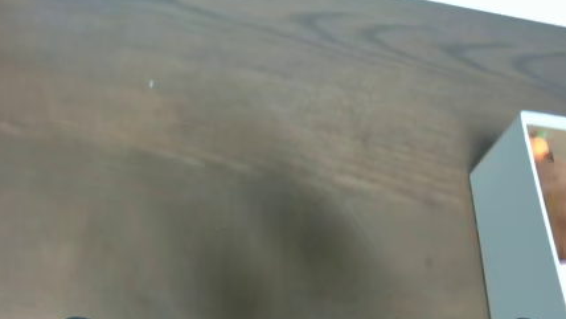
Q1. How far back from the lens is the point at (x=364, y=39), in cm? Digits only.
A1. 56.3

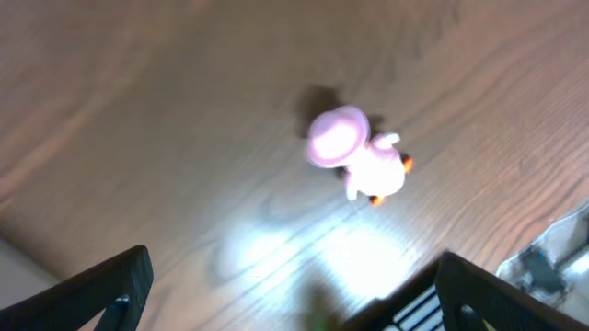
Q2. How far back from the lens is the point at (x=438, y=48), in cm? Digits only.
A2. 30.5

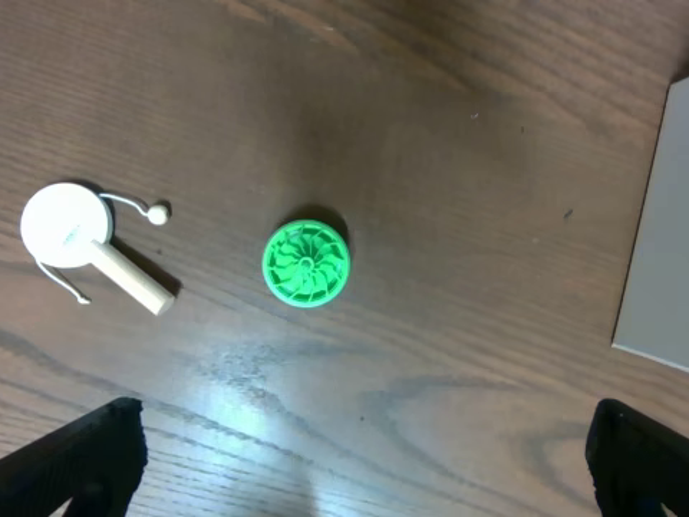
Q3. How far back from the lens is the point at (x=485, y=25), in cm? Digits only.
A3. 30.5

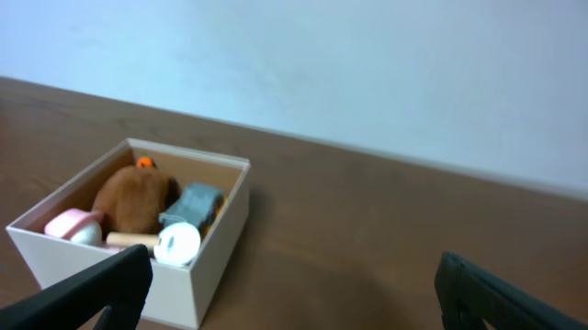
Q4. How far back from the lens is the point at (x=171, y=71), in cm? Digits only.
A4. 68.7

